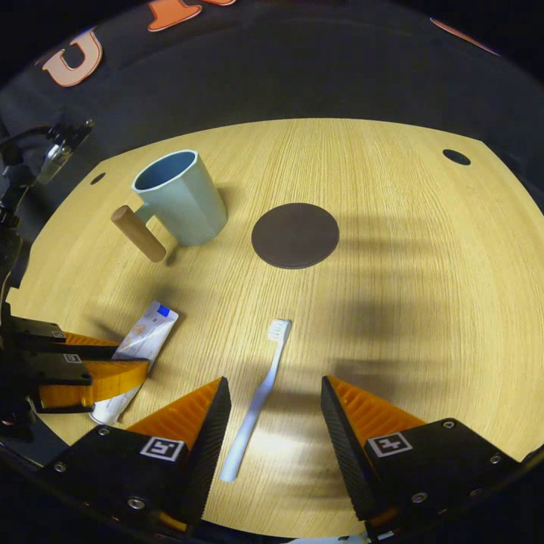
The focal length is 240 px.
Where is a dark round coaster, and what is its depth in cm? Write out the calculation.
Position in the image: (295, 236)
Edge pixels: (251, 236), (338, 236)
Span in the image = 338 - 251 = 87 px
Real span ~ 8.6 cm
Distance = focal length * real span / span in the image = 240 * 8.6 / 87 = 23.7 cm
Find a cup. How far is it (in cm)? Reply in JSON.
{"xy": [174, 187], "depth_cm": 18.5}
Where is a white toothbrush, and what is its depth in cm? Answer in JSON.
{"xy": [278, 333], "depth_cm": 18.8}
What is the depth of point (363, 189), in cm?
25.1
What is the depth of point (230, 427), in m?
0.16
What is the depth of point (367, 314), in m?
0.18
